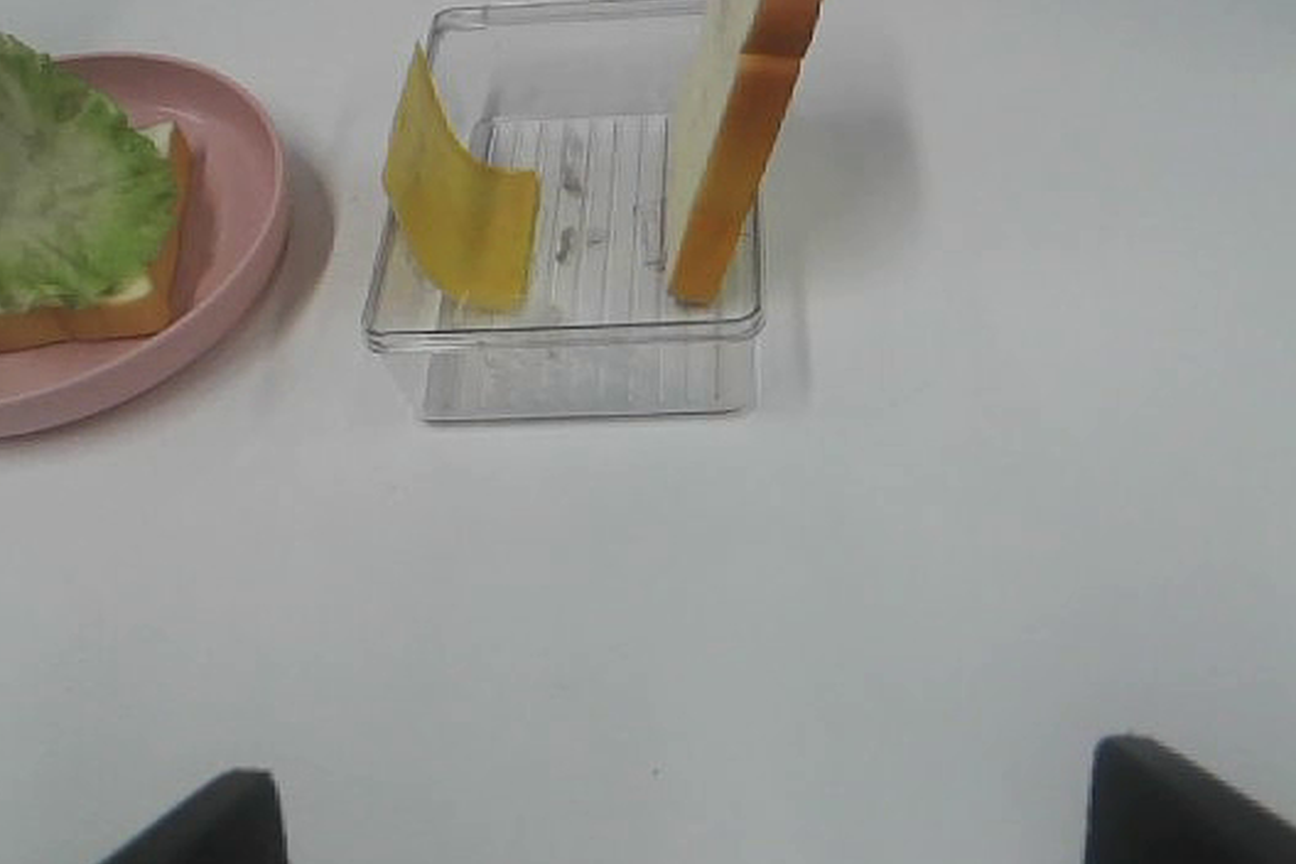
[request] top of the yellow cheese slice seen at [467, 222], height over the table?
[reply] about 6.4 cm
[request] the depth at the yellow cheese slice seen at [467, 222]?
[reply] about 48.6 cm
